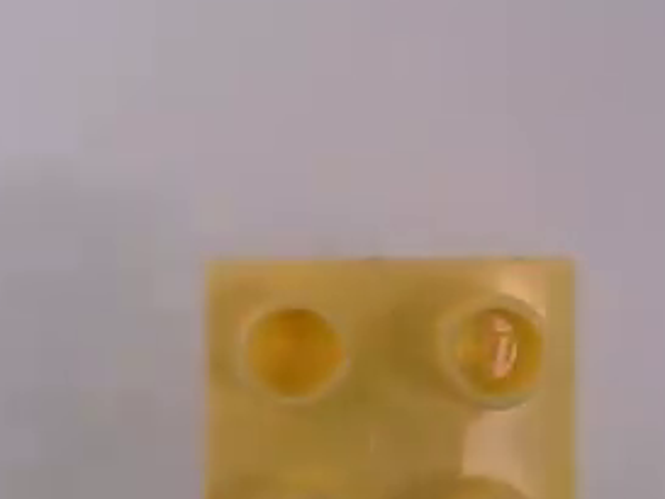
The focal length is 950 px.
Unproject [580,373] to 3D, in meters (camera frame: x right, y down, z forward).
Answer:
(0.039, 0.019, 0.148)

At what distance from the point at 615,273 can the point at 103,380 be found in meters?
0.082

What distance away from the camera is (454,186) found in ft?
0.498

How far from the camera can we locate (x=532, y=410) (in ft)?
0.264

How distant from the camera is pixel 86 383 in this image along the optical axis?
151mm

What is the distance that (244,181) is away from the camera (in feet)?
0.502

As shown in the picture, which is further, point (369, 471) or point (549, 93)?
point (549, 93)

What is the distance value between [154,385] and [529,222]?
64mm

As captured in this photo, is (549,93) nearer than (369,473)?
No

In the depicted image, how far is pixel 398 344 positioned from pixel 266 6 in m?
0.090

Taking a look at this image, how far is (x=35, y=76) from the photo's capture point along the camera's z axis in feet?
0.511

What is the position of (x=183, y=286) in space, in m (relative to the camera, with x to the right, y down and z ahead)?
(-0.023, 0.006, 0.152)

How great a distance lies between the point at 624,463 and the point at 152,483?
74 millimetres

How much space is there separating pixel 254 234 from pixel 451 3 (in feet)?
0.163

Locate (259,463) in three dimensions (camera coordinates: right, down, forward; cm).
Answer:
(-0.6, 1.8, 8.1)

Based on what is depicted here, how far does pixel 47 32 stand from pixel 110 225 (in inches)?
1.32

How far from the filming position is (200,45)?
0.155m

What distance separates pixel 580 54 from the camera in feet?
0.503

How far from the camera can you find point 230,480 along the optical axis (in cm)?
8.1

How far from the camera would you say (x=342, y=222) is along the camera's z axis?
152 millimetres
